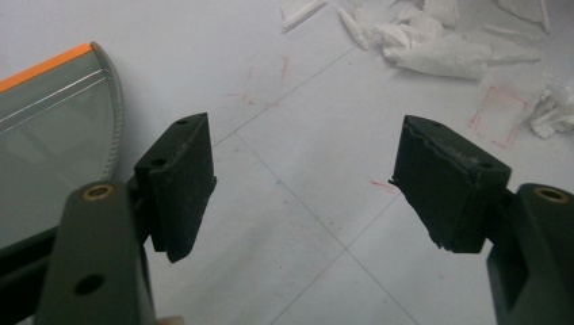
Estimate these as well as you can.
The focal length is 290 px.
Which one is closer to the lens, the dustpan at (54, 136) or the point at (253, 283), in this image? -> The point at (253, 283)
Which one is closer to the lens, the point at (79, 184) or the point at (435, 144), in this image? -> The point at (435, 144)
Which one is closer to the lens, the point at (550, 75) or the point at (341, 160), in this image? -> The point at (341, 160)
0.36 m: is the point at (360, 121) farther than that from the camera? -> No
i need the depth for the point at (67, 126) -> About 0.177 m
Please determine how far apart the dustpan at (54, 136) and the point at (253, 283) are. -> About 0.147 m
